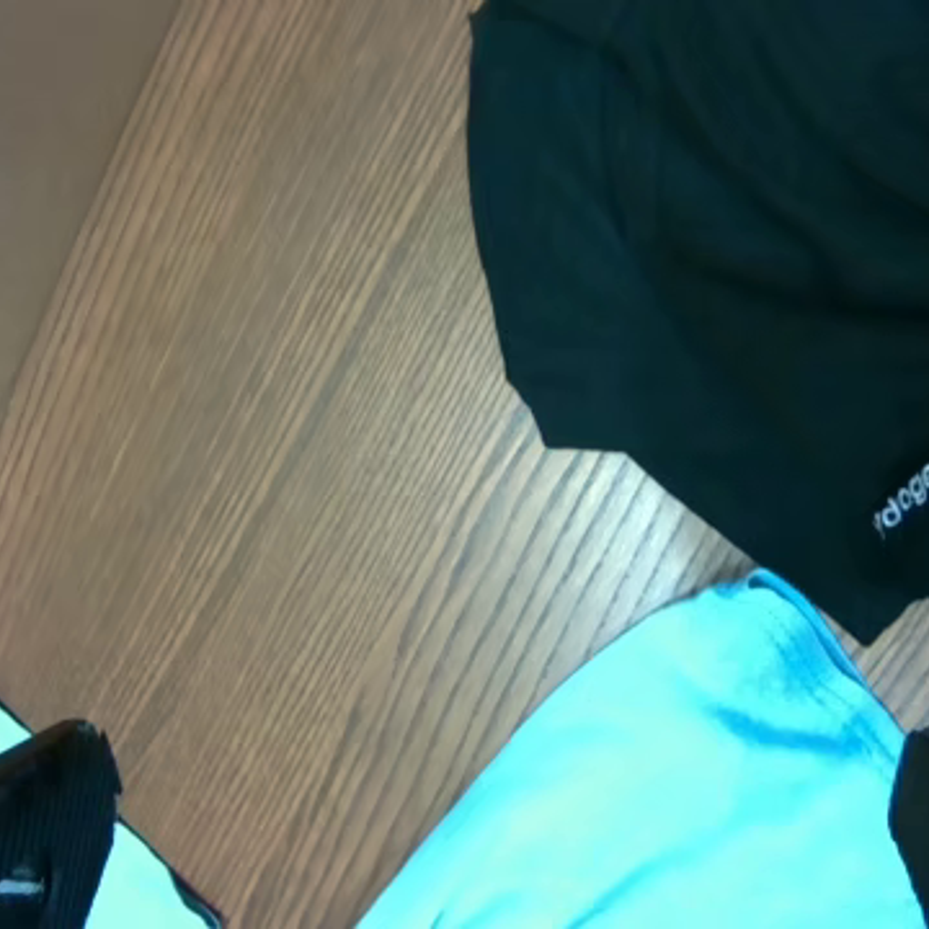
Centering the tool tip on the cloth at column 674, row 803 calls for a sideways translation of 2.6 in to the right.
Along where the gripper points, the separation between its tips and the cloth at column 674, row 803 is 6.6 in.
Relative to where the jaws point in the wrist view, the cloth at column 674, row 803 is 7.2 in down.
